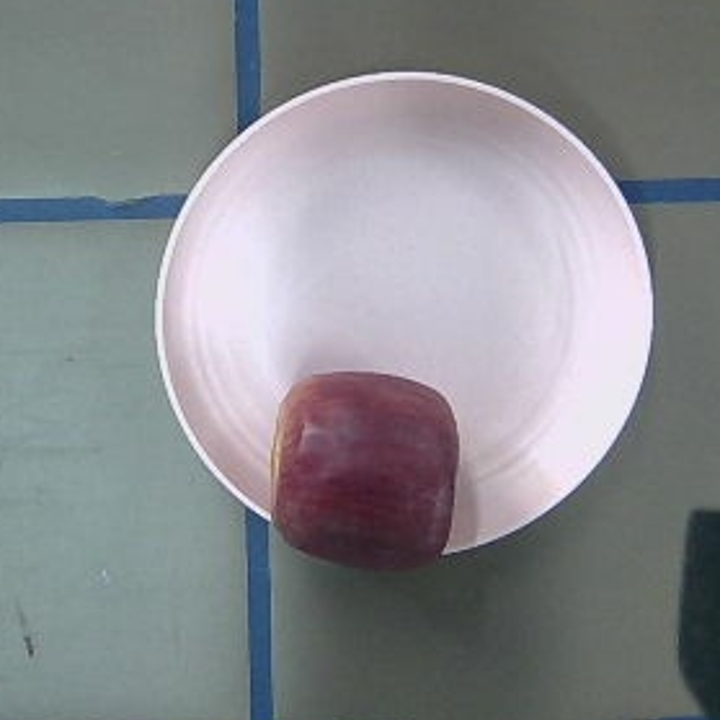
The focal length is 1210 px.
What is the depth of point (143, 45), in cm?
48.8
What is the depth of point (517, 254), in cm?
49.3
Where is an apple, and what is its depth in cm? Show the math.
Position in the image: (365, 468)
Endpoints: (355, 565), (374, 373)
Apparent size = √((374 − 355)² + (565 − 373)²) = 193 px
Real size ≈ 7.2 cm
Distance from the camera = focal length × real size ÷ apparent size = 1210 × 7.2 ÷ 193 = 45.1 cm
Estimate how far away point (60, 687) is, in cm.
53.1
